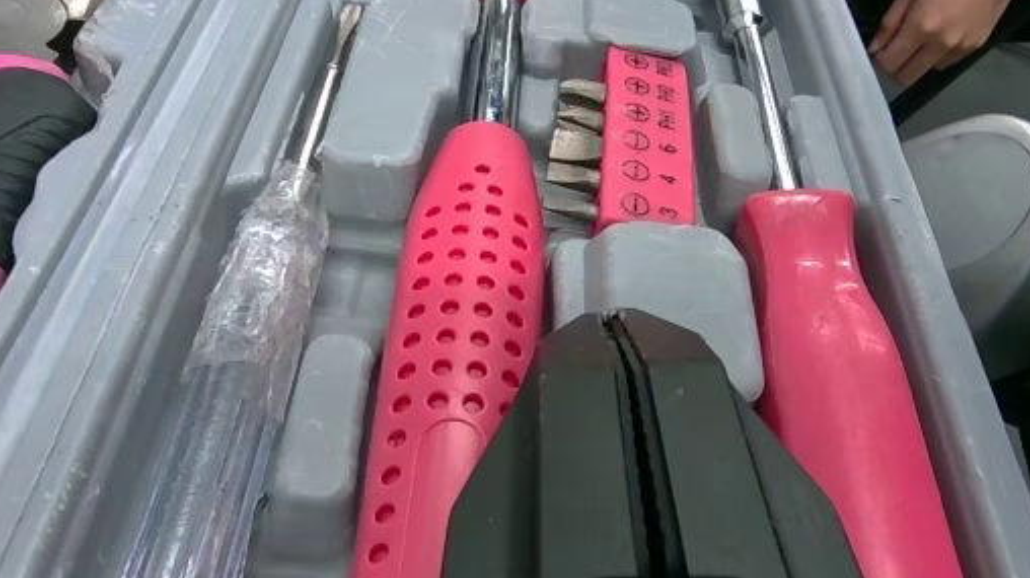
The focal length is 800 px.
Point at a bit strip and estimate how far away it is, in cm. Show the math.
Position in the image: (617, 138)
Endpoints: (552, 142), (692, 133)
Size in pixels = √((692 − 552)² + (142 − 133)²) = 140 px
Physical size ≈ 2.4 cm
Distance from the camera = focal length × physical size / size in pixels = 800 × 2.4 / 140 = 13.7 cm
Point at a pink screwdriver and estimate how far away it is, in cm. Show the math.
Position in the image: (848, 392)
Endpoints: (766, 374), (893, 339)
Size in pixels = √((893 − 766)² + (374 − 339)²) = 132 px
Physical size ≈ 1.8 cm
Distance from the camera = focal length × physical size / size in pixels = 800 × 1.8 / 132 = 10.9 cm
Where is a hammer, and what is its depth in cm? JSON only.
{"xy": [459, 311], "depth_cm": 10.4}
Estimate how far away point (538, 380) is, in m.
0.080
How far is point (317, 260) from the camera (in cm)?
11.1
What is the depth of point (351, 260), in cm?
11.5
